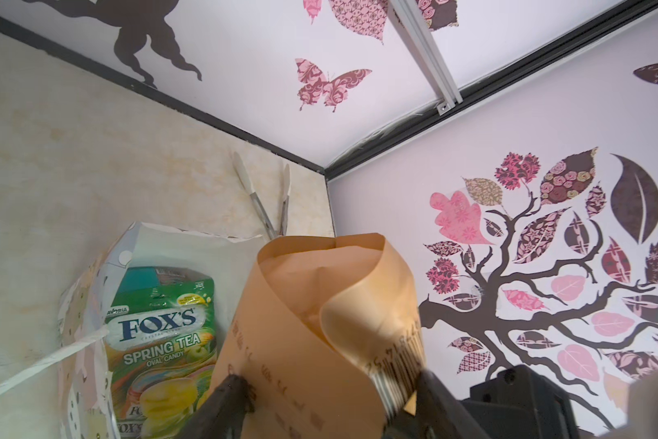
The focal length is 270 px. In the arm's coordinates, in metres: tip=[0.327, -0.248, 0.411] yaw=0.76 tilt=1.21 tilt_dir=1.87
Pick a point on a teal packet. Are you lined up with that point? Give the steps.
Teal packet: pixel (143, 278)
Where the gripper would land if lowered vertically: (324, 392)
Offset right in the picture ≈ 0.018 m (measured in the arm's xy plane; from this camera angle, the point appears left of the landing spot)
Offset up in the picture ≈ 0.121 m
Picture right, in the arm's axes = (cos(yaw), sin(yaw)) = (cos(0.76), sin(0.76)) = (0.725, 0.689)
Picture up, in the arm's axes = (-sin(yaw), cos(yaw)) = (-0.689, 0.725)
Move = offset right × picture right + offset up × picture up = 0.018 × (0.725, 0.689) + 0.121 × (-0.689, 0.725) = (-0.070, 0.100) m
New position = tip + move = (0.327, -0.248) + (-0.070, 0.100) = (0.257, -0.148) m
Length of the move = √((-0.070)² + 0.100²) = 0.122 m
Lined up (within 0.02 m)? 0.122 ≥ 0.02, so no
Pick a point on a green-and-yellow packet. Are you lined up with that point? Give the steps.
Green-and-yellow packet: pixel (159, 340)
Where the gripper would land if lowered vertically: (324, 392)
Offset right in the picture ≈ 0.045 m (measured in the arm's xy plane; from this camera angle, the point appears left of the landing spot)
Offset up in the picture ≈ 0.055 m
Picture right, in the arm's axes = (cos(yaw), sin(yaw)) = (cos(0.76), sin(0.76)) = (0.725, 0.689)
Picture up, in the arm's axes = (-sin(yaw), cos(yaw)) = (-0.689, 0.725)
Move = offset right × picture right + offset up × picture up = 0.045 × (0.725, 0.689) + 0.055 × (-0.689, 0.725) = (-0.005, 0.071) m
New position = tip + move = (0.327, -0.248) + (-0.005, 0.071) = (0.322, -0.177) m
Length of the move = √((-0.005)² + 0.071²) = 0.071 m
Lined up (within 0.02 m)? 0.071 ≥ 0.02, so no
